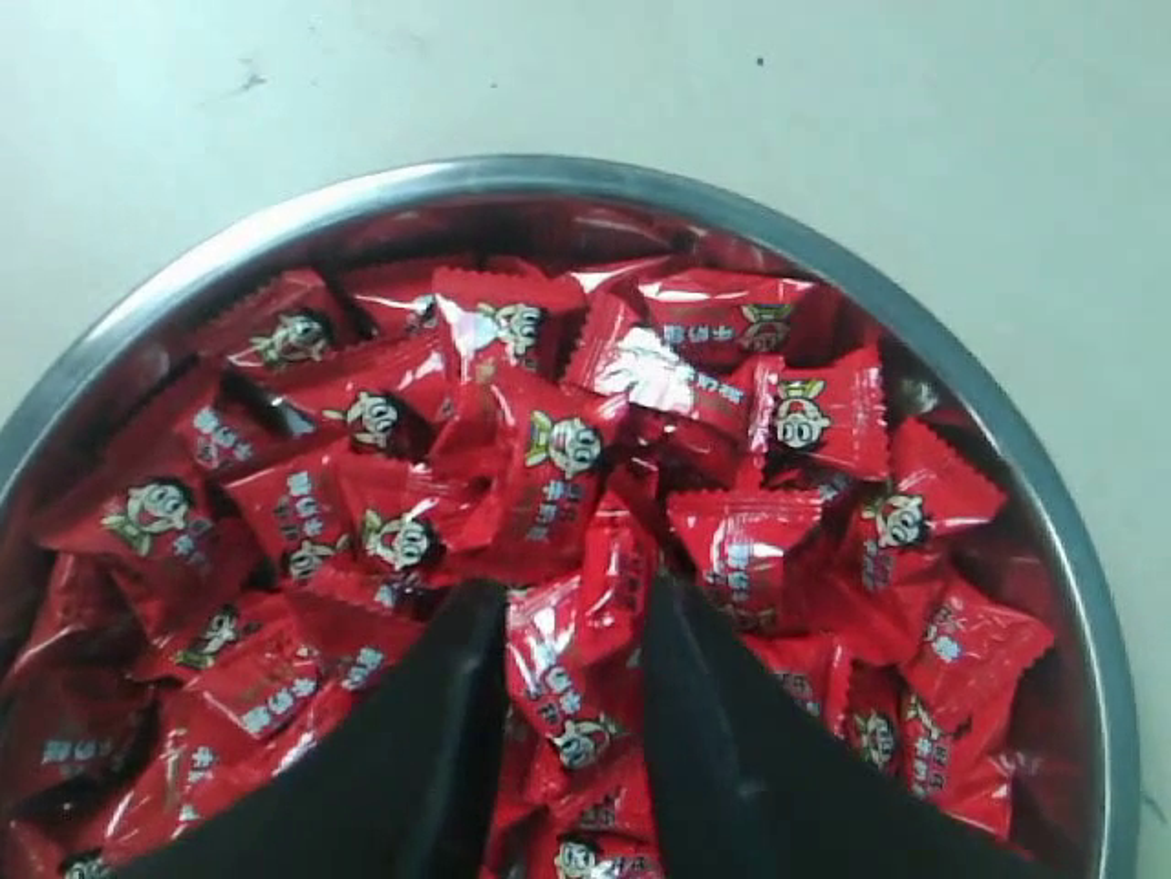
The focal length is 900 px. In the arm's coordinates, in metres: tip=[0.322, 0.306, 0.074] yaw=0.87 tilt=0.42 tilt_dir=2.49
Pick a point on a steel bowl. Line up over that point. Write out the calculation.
Steel bowl: at (582, 209)
Where the gripper would land: (579, 591)
Offset right in the image ≈ -0.001 m
Offset up in the image ≈ 0.076 m
Image right, in the arm's axes = (cos(yaw), sin(yaw)) = (cos(0.87), sin(0.87)) = (0.645, 0.764)
Image up, in the arm's axes = (-sin(yaw), cos(yaw)) = (-0.764, 0.645)
Move = offset right · image right + offset up · image up = -0.001 · (0.645, 0.764) + 0.076 · (-0.764, 0.645) = (-0.059, 0.048) m
Goal = tip + move = (0.322, 0.306) + (-0.059, 0.048) = (0.263, 0.354) m
Distance to move = √((-0.059)² + 0.048²) = 0.076 m
Already lined up (within 0.02 m)? 0.076 ≥ 0.02, so no
